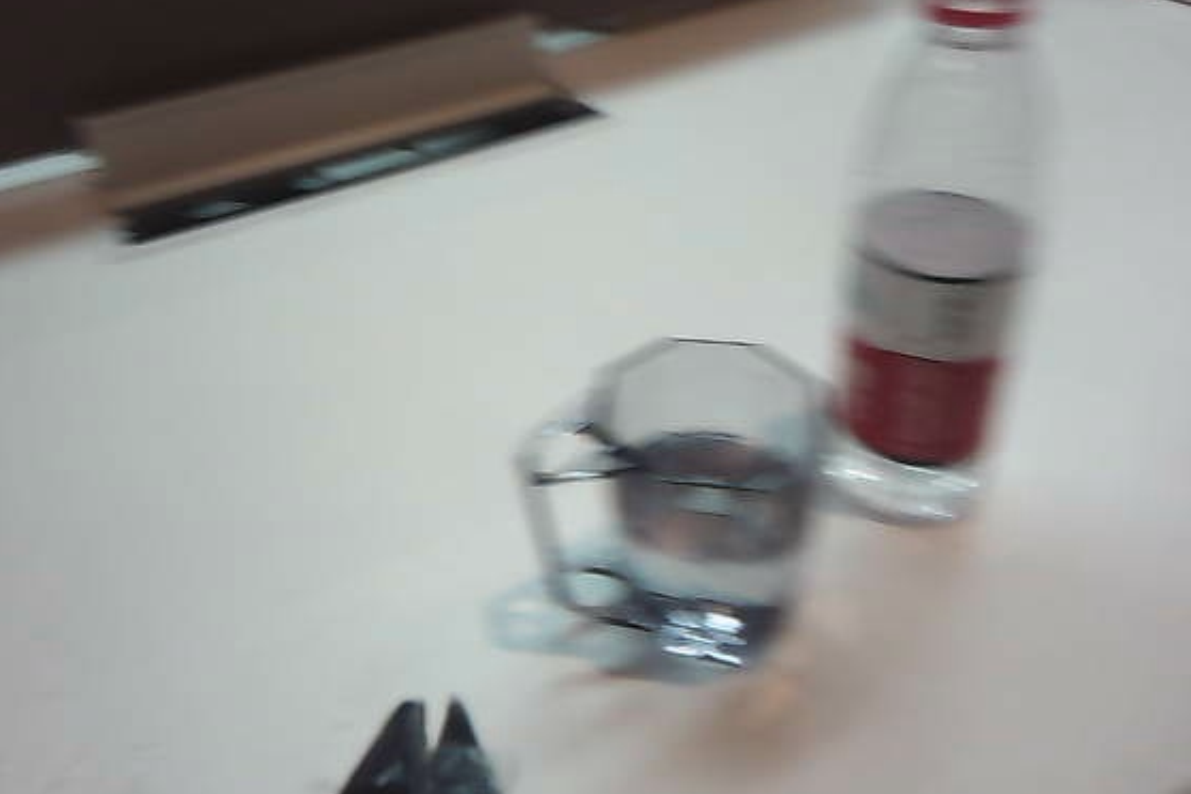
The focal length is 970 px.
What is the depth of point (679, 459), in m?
0.369
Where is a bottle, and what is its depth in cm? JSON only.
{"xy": [942, 231], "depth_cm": 34.2}
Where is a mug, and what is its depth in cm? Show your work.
Location: (694, 434)
Endpoints: (637, 629), (691, 339)
Apparent size = √((691 - 637)² + (629 - 339)²) = 295 px
Physical size ≈ 11.2 cm
Distance = focal length · physical size / apparent size = 970 · 11.2 / 295 = 36.8 cm
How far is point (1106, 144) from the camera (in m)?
0.677
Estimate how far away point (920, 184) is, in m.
0.341
